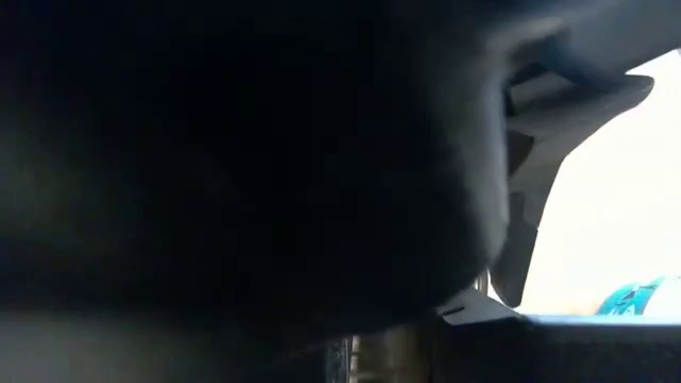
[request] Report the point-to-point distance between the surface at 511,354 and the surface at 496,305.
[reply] Around 2.6 centimetres.
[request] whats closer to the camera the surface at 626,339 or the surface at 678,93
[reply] The surface at 626,339.
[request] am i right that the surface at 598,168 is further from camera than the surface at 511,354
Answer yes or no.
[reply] Yes.
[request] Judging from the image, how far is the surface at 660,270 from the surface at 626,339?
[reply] Around 15.9 centimetres.
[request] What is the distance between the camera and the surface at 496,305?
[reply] Around 6.2 centimetres.
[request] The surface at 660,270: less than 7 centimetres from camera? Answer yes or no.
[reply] No.
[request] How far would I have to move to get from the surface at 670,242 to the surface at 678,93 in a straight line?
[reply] Around 8.1 centimetres.
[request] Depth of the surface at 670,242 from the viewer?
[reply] Around 15.1 centimetres.
